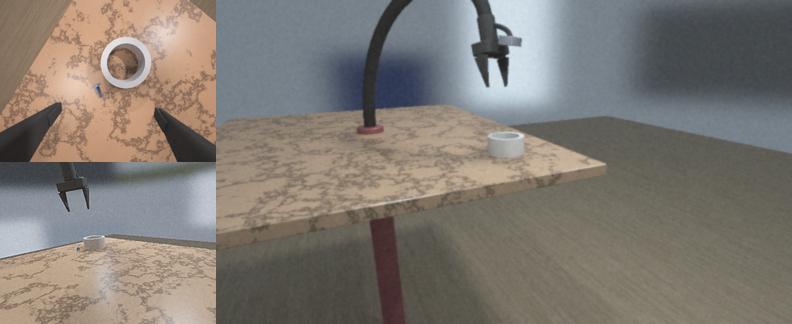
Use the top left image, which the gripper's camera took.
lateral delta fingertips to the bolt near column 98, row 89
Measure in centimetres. Left: 2.7 cm.
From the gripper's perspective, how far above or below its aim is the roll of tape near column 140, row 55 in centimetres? Up: 3.2 cm.
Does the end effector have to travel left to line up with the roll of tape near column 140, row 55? No.
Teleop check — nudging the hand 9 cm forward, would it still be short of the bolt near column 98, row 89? Yes.
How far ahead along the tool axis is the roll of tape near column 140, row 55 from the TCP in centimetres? Approx. 16.1 cm.
